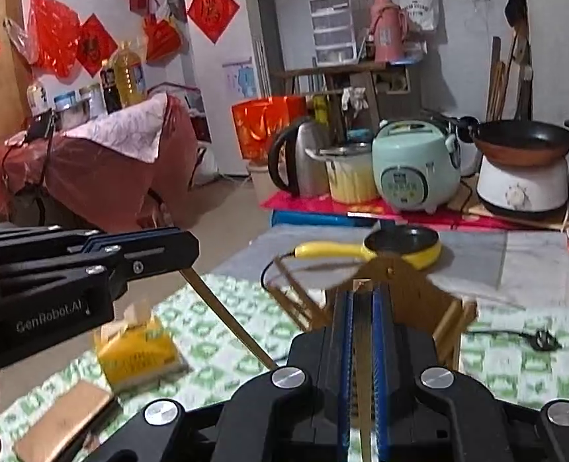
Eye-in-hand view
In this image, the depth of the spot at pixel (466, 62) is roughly 2.1 m.
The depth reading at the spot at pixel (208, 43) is 2.5 m.
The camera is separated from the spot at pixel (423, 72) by 2.3 m.
